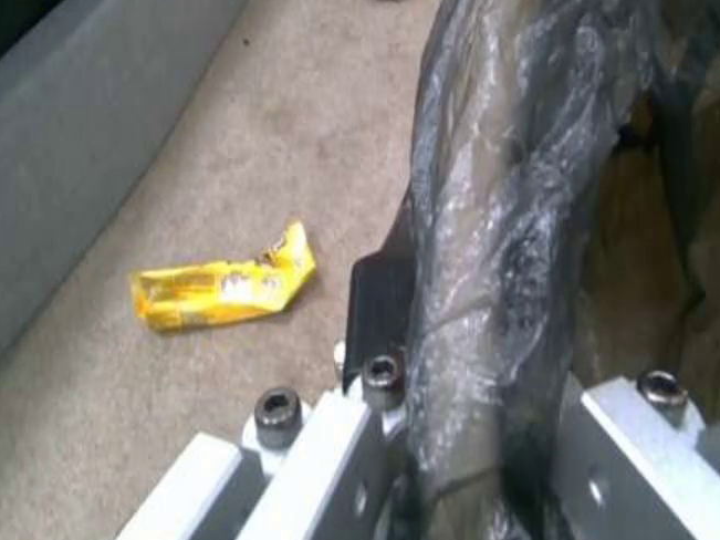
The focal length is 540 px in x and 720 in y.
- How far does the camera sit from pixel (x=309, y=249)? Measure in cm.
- 61.2cm
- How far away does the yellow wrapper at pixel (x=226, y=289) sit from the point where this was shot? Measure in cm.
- 60.6cm
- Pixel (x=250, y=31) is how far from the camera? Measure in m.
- 0.898m
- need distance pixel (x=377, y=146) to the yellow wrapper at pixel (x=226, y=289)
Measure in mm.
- 243mm
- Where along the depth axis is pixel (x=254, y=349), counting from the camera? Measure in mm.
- 590mm
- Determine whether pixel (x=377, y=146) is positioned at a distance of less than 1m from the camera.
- yes
